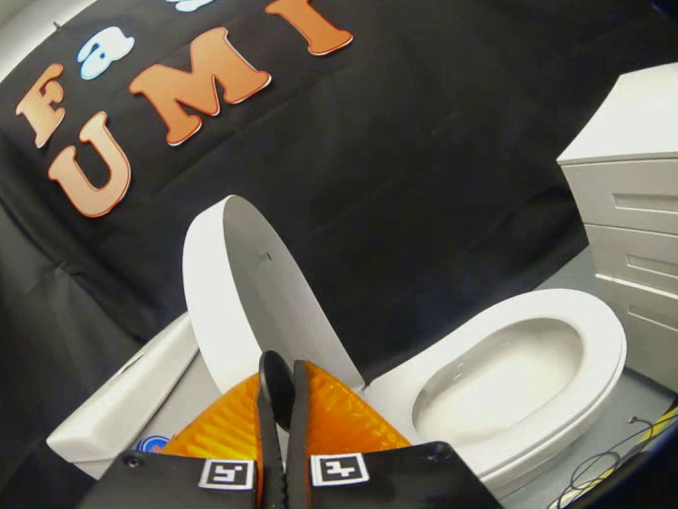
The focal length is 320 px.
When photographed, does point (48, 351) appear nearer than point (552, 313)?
No

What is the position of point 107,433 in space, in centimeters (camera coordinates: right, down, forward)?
(-19.8, 19.5, 19.4)

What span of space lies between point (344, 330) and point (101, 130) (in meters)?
1.11

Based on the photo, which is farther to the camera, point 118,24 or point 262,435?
point 118,24

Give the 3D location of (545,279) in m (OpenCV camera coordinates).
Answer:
(0.778, 0.115, 1.028)

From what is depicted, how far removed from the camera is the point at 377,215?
3.154ft

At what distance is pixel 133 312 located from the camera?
96.2 cm

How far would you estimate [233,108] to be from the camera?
31.83 inches

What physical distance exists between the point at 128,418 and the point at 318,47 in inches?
42.90

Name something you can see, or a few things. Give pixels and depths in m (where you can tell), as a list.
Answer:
- white drawer cabinet (668, 247)
- white cistern (125, 404): 0.234 m
- open bowl (501, 380)
- toilet seat (604, 365)
- white toilet lid (243, 296)
- black cloth wall (432, 168): 0.955 m

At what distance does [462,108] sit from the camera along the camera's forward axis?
924mm

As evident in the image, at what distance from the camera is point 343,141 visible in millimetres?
880

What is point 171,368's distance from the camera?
326 mm

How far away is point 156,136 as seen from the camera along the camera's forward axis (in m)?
0.79

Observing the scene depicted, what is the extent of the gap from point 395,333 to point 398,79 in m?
0.96

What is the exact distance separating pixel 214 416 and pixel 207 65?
1.03m

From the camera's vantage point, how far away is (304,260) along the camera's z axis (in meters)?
0.96
